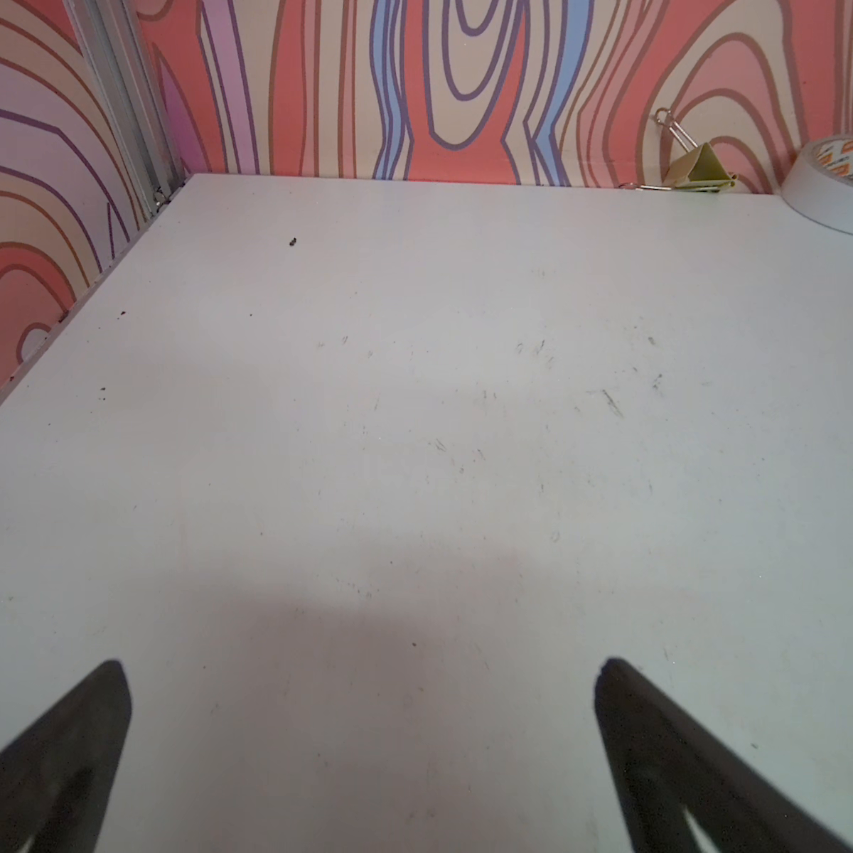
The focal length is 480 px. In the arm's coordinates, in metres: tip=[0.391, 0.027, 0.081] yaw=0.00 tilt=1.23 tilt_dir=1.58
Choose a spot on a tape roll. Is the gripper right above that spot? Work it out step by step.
Tape roll: at (834, 182)
Going straight down, the gripper lands at: (367, 762)
Error right in the picture: about 0.298 m
Error up in the picture: about 0.277 m
Picture right, in the arm's axes = (cos(yaw), sin(yaw)) = (cos(0.00), sin(0.00)) = (1.000, 0.000)
Picture up, in the arm's axes = (-sin(yaw), cos(yaw)) = (0.000, 1.000)
Move = error right * picture right + error up * picture up = 0.298 * (1.000, 0.000) + 0.277 * (0.000, 1.000) = (0.298, 0.277) m
Target = tip + move = (0.391, 0.027) + (0.298, 0.277) = (0.689, 0.304) m
Length of the move = sqrt(0.298^2 + 0.277^2) = 0.407 m
Lined up (within 0.02 m)? 0.407 >= 0.02, so no
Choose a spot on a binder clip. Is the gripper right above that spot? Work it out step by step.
Binder clip: at (696, 173)
Going straight down, the gripper lands at: (367, 762)
Error right in the picture: about 0.249 m
Error up in the picture: about 0.336 m
Picture right, in the arm's axes = (cos(yaw), sin(yaw)) = (cos(0.00), sin(0.00)) = (1.000, 0.000)
Picture up, in the arm's axes = (-sin(yaw), cos(yaw)) = (0.000, 1.000)
Move = error right * picture right + error up * picture up = 0.249 * (1.000, 0.000) + 0.336 * (0.000, 1.000) = (0.249, 0.336) m
Target = tip + move = (0.391, 0.027) + (0.249, 0.336) = (0.640, 0.363) m
Length of the move = sqrt(0.249^2 + 0.336^2) = 0.418 m
Lined up (within 0.02 m)? 0.418 >= 0.02, so no
